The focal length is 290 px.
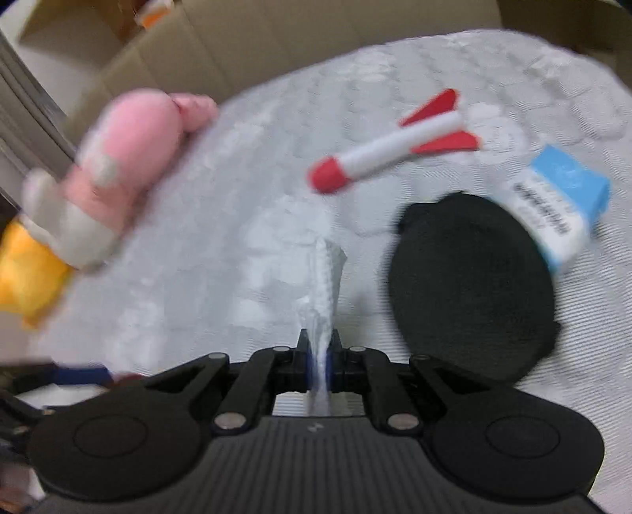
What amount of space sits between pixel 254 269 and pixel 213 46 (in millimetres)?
656

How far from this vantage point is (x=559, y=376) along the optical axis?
0.420ft

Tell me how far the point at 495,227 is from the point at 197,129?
2.125 feet

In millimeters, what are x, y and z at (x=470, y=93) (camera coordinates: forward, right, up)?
(296, 198, 227)

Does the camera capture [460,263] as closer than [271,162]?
Yes

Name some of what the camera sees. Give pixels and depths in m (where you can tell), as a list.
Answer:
- folded white paper towel (326, 277): 0.137 m
- cardboard box (277, 40): 0.541 m
- yellow plush (24, 277)
- black round container (470, 285): 0.160 m
- pink plush (130, 158): 0.428 m

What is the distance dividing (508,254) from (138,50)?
0.95 metres

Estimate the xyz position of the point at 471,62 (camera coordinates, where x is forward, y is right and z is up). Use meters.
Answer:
(0.339, 0.246, 0.329)

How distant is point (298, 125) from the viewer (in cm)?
41.1

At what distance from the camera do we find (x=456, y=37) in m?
0.41

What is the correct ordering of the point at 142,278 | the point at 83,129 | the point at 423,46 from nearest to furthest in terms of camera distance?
the point at 142,278 → the point at 423,46 → the point at 83,129

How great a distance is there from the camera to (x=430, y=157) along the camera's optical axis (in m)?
0.26

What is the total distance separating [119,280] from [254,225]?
27.9cm

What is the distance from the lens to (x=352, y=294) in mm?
224

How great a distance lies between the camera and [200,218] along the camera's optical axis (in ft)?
1.26

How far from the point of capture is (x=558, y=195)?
137mm

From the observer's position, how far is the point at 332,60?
0.54m

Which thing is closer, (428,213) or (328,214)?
(428,213)
